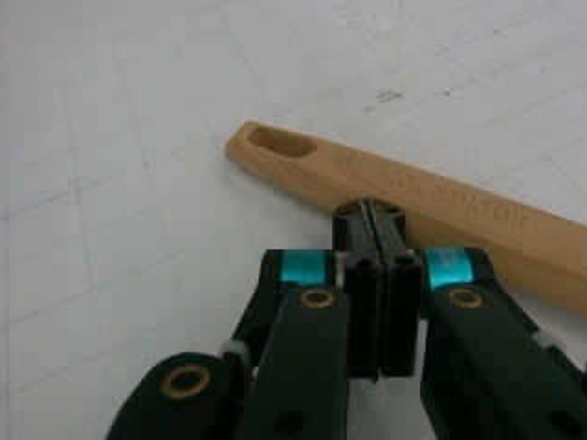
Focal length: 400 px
The surface at column 248, row 222 is more remote from the camera than the handle seen at column 450, row 215 by 3.7 cm.
The surface at column 43, row 132 is more remote from the camera than the surface at column 158, row 186 by 2.2 cm.
Straight-line distance, the surface at column 156, row 281 to the handle seen at column 450, row 215: 8.2 cm.
From the lens, the surface at column 156, row 281 is about 11.8 cm away.
The distance separating the surface at column 248, row 222 and the surface at column 43, row 132 is roughly 9.4 cm.
The surface at column 296, row 173 lies at roughly 11.5 cm from the camera.
The image puts the surface at column 35, row 418 at a depth of 10.3 cm.
